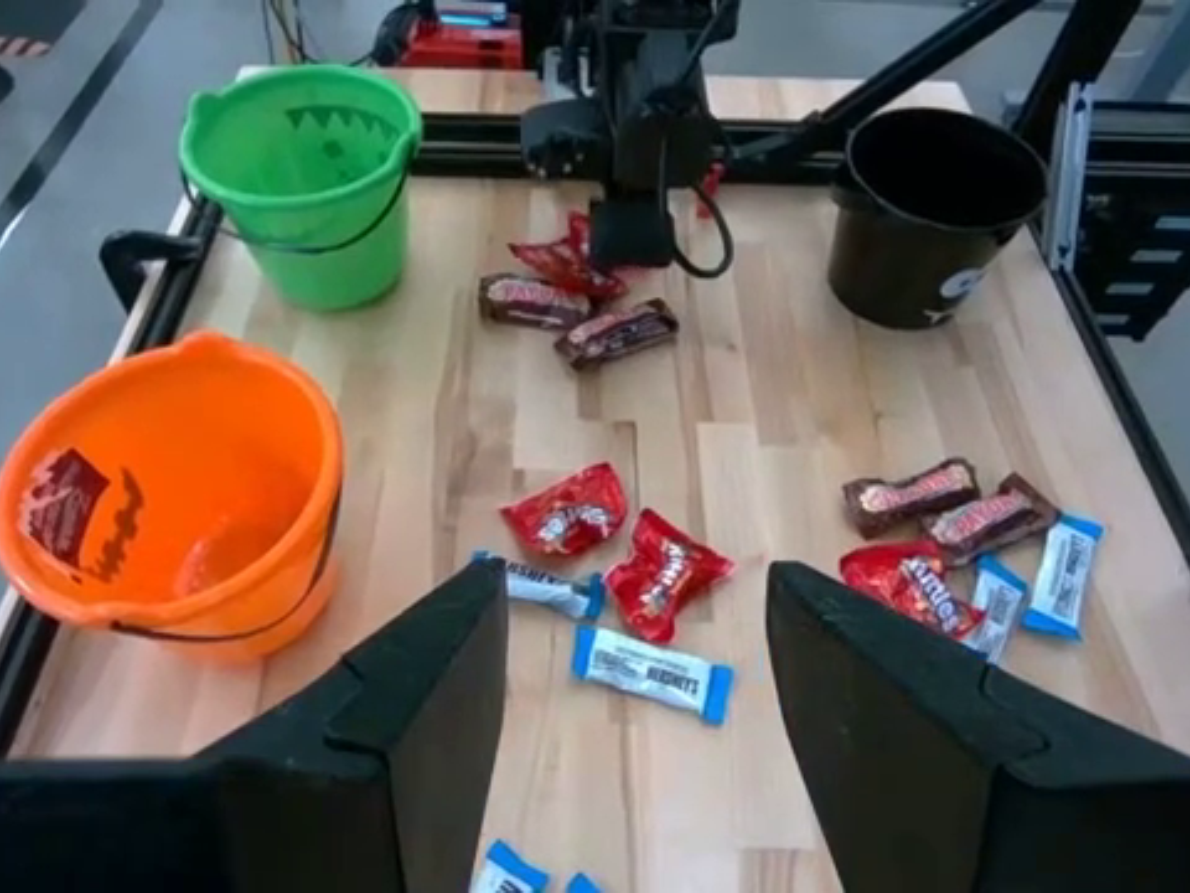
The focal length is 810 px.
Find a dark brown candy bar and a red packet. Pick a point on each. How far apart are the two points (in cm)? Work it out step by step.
Dark brown candy bar: pixel (888, 504), depth ≈ 52.7 cm
Red packet: pixel (673, 566), depth ≈ 49.7 cm
Gap in the image plane ≈ 15.0 cm
Depth gap = 52.7 − 49.7 = 3.0 cm
Total distance = √(gap in the image plane² + depth gap²) = √(15.0² + 3.0²) = 15.3 cm
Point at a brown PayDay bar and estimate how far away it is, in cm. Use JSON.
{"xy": [1010, 517], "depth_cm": 52.2}
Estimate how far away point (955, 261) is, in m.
0.573
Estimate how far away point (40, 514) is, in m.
0.407
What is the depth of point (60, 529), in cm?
41.8
